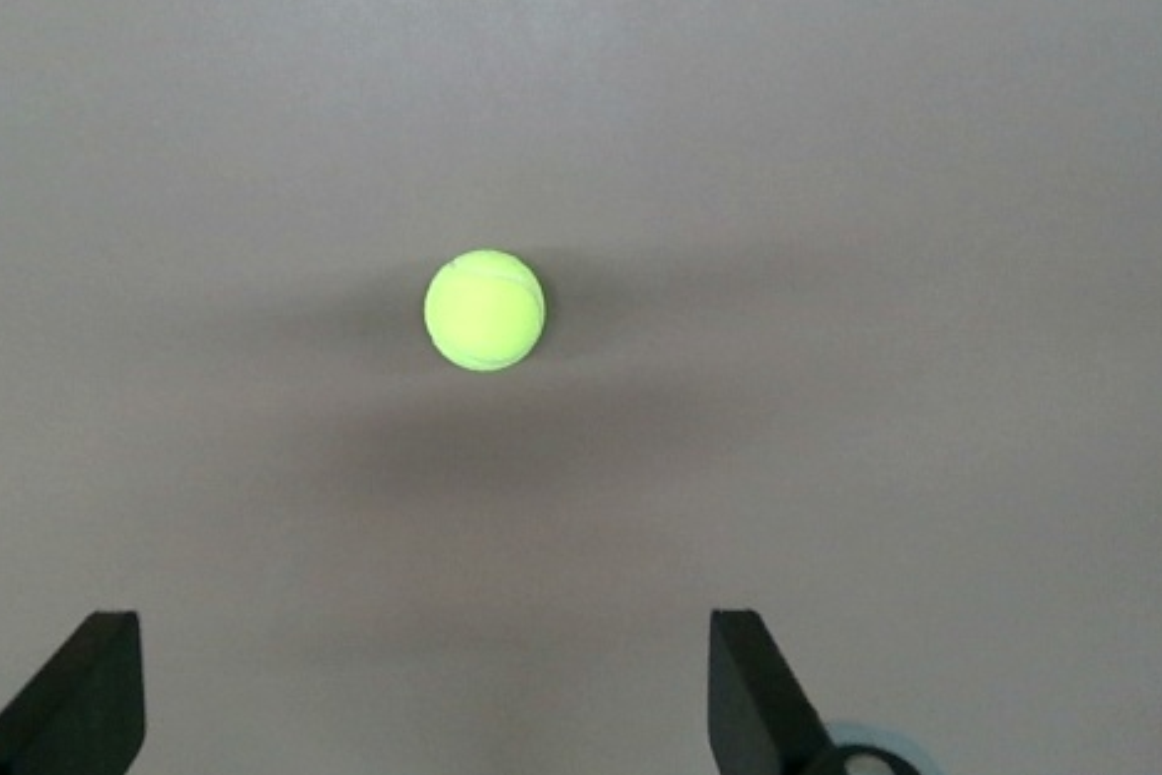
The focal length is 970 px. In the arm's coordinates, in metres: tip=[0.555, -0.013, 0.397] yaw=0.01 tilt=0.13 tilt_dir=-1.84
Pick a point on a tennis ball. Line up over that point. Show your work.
Tennis ball: at (487, 314)
Going straight down, the gripper lands at: (495, 228)
Offset right in the image ~ -0.002 m
Offset up in the image ~ -0.029 m
Image right, in the arm's axes = (cos(yaw), sin(yaw)) = (cos(0.01), sin(0.01)) = (1.000, 0.010)
Image up, in the arm's axes = (-sin(yaw), cos(yaw)) = (-0.010, 1.000)
Move = offset right * image right + offset up * image up = -0.002 * (1.000, 0.010) + (-0.029) * (-0.010, 1.000) = (-0.002, -0.029) m
Target = tip + move = (0.555, -0.013) + (-0.002, -0.029) = (0.553, -0.042) m
Length of the move = sqrt((-0.002)**2 + (-0.029)**2) = 0.029 m
Already lined up (within 0.02 m)? 0.029 >= 0.02, so no
